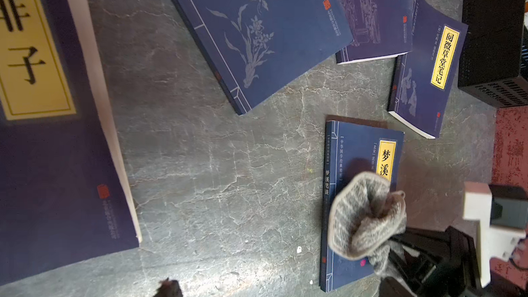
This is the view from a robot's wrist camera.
> Would it be wrong to say the gripper is to the right of the blue paperback book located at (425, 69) in the wrist camera image?
yes
> Camera's-eye view: which sideways move, right or left, would risk hitting the blue paperback book?
right
